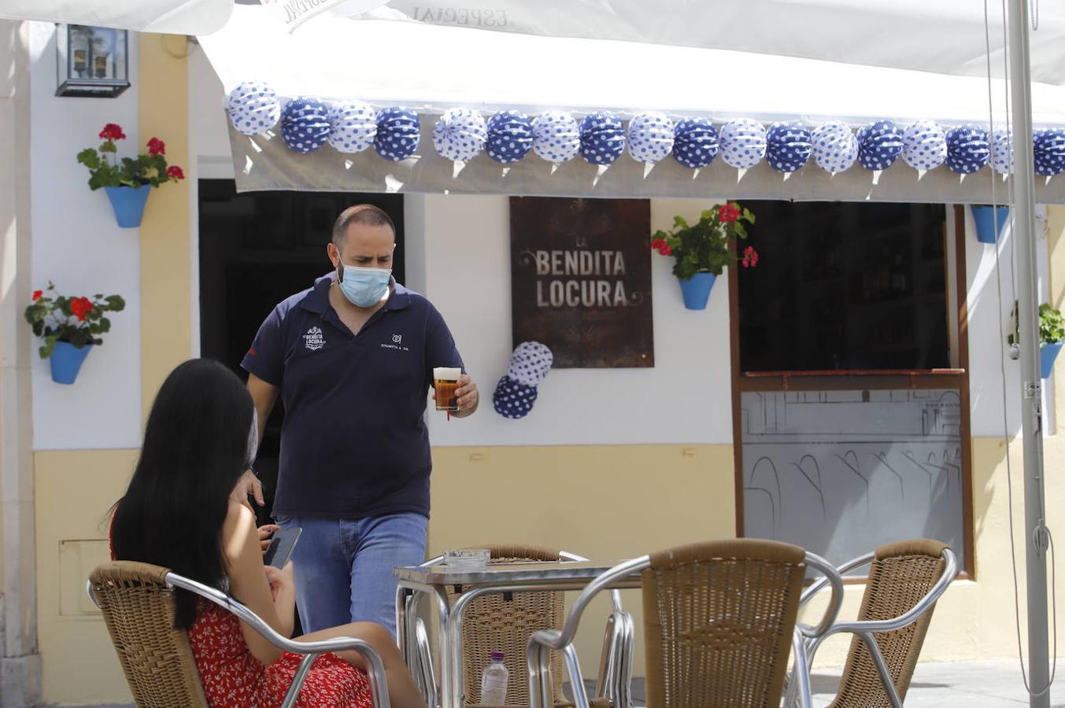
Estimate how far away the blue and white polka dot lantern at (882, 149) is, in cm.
659.8
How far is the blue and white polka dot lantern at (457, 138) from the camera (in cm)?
610.9
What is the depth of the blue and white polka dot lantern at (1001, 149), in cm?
676.6
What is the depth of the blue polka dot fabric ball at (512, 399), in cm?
716.8
